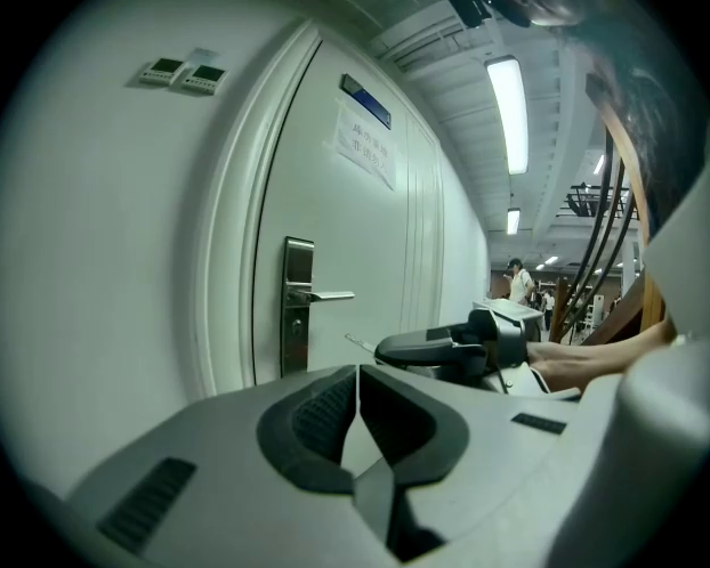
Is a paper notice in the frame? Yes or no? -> Yes
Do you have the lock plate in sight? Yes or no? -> Yes
